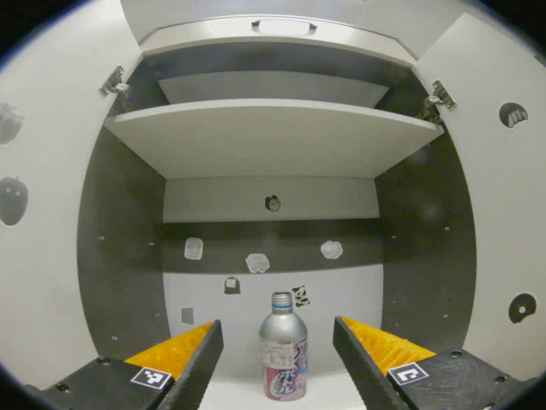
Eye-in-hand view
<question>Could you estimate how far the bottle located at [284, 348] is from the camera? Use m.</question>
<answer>Approximately 0.207 metres.</answer>
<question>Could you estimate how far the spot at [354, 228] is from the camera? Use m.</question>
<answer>Approximately 0.440 metres.</answer>
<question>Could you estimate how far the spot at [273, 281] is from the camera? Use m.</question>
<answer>Approximately 0.398 metres.</answer>
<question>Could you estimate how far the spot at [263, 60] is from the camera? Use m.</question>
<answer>Approximately 0.296 metres.</answer>
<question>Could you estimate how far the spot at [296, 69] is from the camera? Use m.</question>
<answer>Approximately 0.321 metres.</answer>
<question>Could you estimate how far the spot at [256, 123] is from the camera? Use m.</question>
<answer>Approximately 0.276 metres.</answer>
